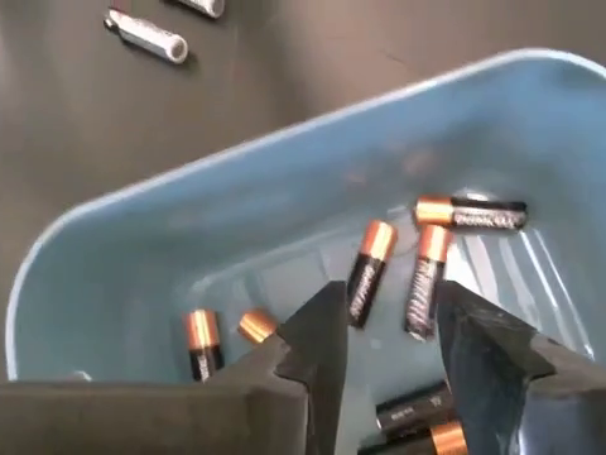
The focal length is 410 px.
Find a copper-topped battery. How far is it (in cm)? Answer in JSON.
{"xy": [258, 324], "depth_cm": 18.4}
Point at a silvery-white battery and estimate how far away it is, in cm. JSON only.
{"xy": [139, 32], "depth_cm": 23.8}
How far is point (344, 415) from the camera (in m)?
0.182
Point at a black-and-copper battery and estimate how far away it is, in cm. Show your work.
Position in the image: (378, 244)
Edge pixels: (349, 319), (385, 222)
Apparent span = √((385 - 349)² + (319 - 222)²) = 103 px
Real span ≈ 4.6 cm
Depth = focal length · real span / apparent span = 410 · 4.6 / 103 = 18.3 cm
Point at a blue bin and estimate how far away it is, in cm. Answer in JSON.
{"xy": [226, 238], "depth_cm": 18.8}
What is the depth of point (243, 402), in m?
0.038
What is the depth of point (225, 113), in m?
0.230
